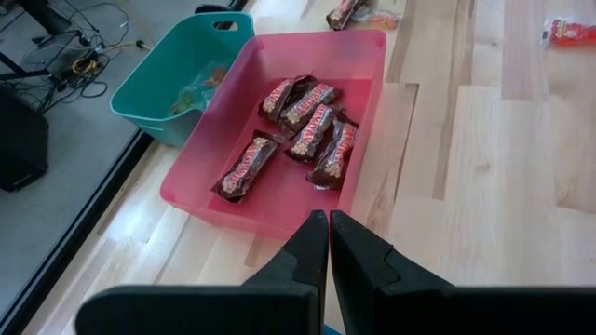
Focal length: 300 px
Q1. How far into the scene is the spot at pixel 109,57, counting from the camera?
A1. 2.689 m

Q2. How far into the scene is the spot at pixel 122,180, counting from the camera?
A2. 0.419 m

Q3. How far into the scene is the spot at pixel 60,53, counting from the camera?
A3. 2.910 m

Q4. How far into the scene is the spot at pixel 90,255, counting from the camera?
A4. 0.368 m

